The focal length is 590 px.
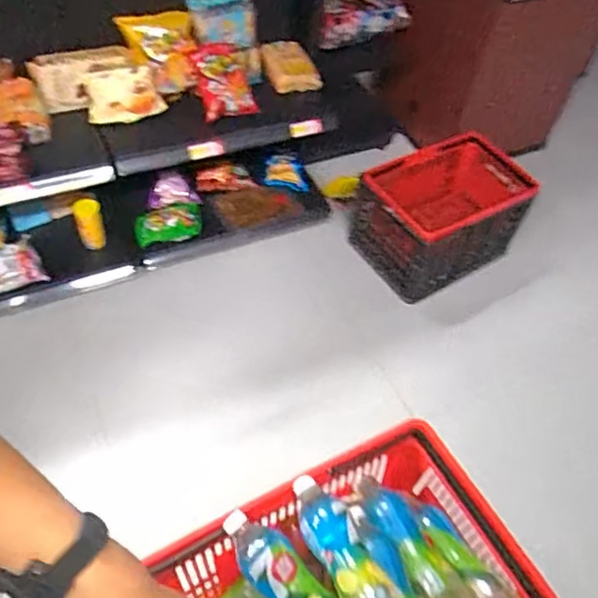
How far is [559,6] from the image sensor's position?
6.110 ft

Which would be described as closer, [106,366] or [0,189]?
[0,189]

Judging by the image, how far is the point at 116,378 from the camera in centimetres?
173.2

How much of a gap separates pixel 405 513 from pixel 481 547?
11.0 centimetres

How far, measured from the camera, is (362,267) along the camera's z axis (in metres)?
1.913

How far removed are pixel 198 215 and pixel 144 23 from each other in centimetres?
55.6

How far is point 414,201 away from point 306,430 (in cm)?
78.5

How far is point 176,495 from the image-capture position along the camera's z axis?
5.342 feet

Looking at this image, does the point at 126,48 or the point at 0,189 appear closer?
the point at 0,189

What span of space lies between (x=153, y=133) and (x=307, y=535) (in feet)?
4.305

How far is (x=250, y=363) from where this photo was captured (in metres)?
1.828

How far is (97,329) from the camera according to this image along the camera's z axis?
177.4 centimetres

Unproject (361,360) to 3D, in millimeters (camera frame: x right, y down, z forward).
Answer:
(196, 193, 1833)

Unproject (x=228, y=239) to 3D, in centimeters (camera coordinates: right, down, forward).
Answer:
(-23.4, -19.9, 195.8)

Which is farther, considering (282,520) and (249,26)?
(249,26)

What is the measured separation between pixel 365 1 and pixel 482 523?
1806 millimetres

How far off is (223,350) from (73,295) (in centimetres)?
48.0

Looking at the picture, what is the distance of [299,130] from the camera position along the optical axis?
68.31 inches

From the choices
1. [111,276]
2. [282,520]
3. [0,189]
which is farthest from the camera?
[111,276]

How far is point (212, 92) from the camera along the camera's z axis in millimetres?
1689

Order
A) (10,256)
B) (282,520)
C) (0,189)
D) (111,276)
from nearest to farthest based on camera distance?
(282,520) → (0,189) → (10,256) → (111,276)

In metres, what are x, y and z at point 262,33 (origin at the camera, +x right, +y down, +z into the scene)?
(-0.118, -0.864, 1.906)

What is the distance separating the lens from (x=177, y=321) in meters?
1.845
